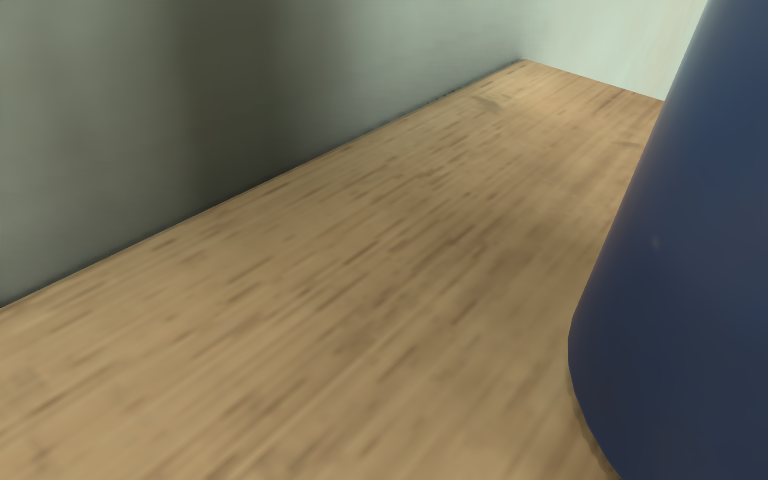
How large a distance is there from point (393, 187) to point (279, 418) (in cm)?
7.6

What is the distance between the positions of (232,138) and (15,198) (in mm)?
48

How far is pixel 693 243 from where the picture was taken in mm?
62

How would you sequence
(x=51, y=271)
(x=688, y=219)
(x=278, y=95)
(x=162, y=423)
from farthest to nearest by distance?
(x=278, y=95), (x=51, y=271), (x=162, y=423), (x=688, y=219)

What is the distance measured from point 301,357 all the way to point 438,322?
0.03 meters

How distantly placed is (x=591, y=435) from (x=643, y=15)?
0.39m

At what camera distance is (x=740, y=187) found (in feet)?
0.18

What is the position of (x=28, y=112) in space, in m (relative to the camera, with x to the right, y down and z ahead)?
(-0.061, -0.022, 0.091)

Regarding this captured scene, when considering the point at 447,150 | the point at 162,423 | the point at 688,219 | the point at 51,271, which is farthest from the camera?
the point at 447,150

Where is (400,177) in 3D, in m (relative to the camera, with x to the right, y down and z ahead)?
(0.005, -0.018, 0.149)

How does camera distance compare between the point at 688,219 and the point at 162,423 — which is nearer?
the point at 688,219

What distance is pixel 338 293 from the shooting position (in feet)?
0.36

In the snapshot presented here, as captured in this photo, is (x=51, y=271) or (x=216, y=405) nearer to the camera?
(x=216, y=405)

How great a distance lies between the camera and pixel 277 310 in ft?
0.34

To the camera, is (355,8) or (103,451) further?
(355,8)

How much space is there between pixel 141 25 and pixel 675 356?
4.10 inches

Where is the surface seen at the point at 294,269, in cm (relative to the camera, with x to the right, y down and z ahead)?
(-1.9, 0.6, 11.5)

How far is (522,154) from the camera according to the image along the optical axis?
0.547ft

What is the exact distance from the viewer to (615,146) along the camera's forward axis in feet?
0.58

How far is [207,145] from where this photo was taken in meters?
0.12

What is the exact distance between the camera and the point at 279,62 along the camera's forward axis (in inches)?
5.14

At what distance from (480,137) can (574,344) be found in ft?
0.31

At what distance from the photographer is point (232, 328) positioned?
100 mm
